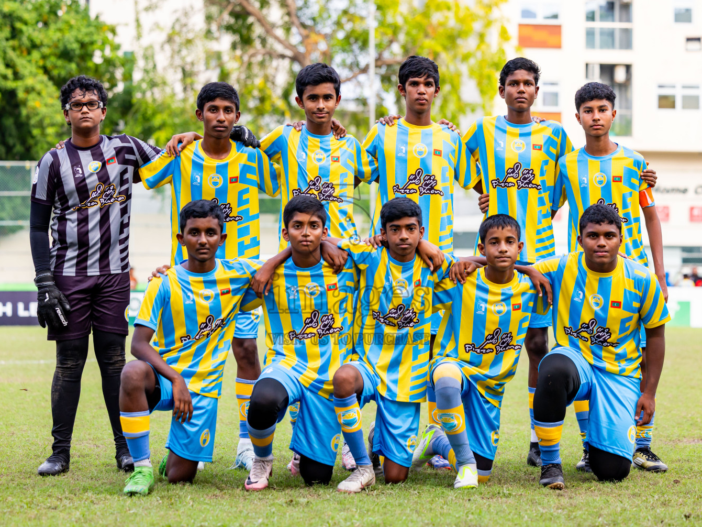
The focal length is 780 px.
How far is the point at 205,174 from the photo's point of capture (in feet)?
14.9

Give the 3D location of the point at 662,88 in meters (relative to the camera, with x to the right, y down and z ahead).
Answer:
(10.92, -6.12, 27.46)

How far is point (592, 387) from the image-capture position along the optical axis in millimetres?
4088

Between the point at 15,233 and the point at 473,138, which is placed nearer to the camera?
the point at 473,138

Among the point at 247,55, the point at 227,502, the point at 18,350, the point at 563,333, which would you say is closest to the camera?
the point at 227,502

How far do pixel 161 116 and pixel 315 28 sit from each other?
4869mm

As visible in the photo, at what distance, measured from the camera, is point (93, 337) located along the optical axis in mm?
4492

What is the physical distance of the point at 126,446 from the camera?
4258 mm

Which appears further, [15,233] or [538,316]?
[15,233]

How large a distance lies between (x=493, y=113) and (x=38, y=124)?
1275 cm

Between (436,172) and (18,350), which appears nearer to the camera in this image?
(436,172)

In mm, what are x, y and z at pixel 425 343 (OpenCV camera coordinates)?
(391, 423, 4118)

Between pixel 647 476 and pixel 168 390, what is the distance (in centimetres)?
250

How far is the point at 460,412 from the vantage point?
3.83 m

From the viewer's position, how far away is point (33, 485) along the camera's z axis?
381 centimetres

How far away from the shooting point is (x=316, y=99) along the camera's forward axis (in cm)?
445

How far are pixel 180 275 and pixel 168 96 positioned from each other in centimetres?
1616

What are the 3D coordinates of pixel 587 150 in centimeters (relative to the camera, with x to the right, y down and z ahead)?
(138, -66, 459)

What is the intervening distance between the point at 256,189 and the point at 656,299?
7.62ft

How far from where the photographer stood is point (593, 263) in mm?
4108

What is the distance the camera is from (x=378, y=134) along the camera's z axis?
4.63 m

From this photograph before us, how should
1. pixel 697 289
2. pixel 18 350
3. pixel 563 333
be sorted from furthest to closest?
pixel 697 289
pixel 18 350
pixel 563 333

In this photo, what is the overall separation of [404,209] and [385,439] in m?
1.17
